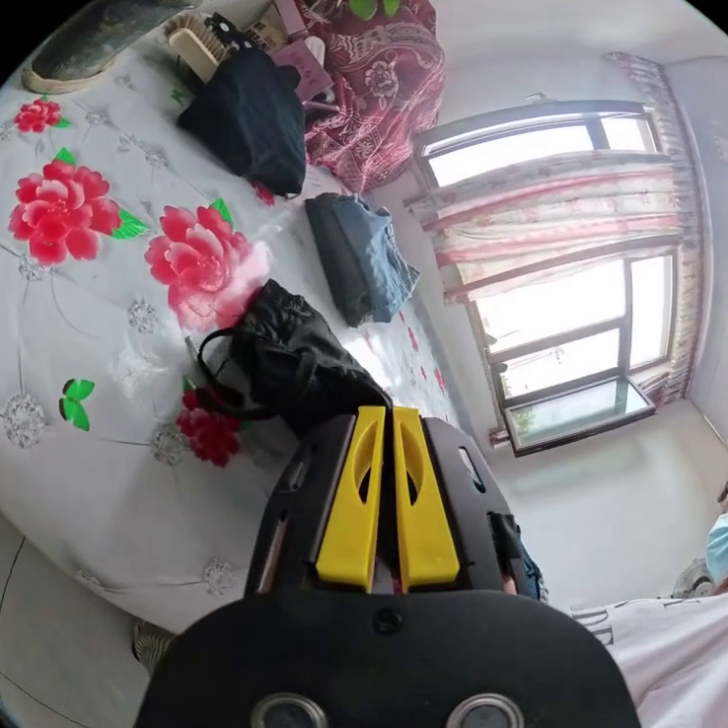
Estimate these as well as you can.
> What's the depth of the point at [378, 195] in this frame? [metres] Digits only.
1.71
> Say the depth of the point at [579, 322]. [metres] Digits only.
2.14
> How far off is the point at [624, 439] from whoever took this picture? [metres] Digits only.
1.91
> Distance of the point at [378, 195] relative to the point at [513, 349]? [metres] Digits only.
1.80
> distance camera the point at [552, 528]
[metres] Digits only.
1.72
